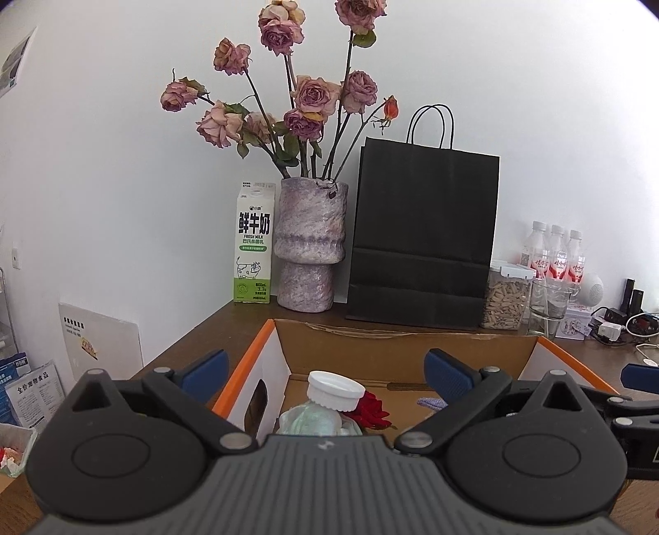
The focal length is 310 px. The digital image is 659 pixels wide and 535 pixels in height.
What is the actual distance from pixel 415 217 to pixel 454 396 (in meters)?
0.45

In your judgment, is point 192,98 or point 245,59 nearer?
point 245,59

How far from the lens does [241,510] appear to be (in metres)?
0.04

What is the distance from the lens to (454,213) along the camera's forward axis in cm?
50.2

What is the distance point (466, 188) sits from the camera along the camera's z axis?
19.29 inches

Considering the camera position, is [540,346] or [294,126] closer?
[540,346]

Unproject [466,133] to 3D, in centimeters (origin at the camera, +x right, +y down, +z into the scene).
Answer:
(30.0, -30.5, 56.6)

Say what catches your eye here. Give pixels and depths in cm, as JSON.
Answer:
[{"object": "white cap", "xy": [336, 390], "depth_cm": 19.6}, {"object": "orange-rimmed cardboard box", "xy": [370, 345], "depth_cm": 32.2}, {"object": "seed jar", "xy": [504, 296], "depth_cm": 51.9}, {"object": "red rose", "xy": [370, 411], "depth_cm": 21.5}, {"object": "black paper bag", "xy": [424, 234], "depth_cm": 51.6}, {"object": "milk carton", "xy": [253, 243], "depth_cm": 56.6}]

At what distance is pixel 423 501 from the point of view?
4.0 centimetres

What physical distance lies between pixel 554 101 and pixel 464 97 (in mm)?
265

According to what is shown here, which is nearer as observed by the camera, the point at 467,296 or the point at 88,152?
the point at 467,296

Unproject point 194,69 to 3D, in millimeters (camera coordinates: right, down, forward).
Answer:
(-334, -519, 596)

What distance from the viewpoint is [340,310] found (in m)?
0.60

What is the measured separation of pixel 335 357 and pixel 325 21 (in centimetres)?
72.0

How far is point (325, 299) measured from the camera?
579 mm

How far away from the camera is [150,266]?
2.332 feet

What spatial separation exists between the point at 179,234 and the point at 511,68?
0.91m

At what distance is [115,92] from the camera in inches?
24.57
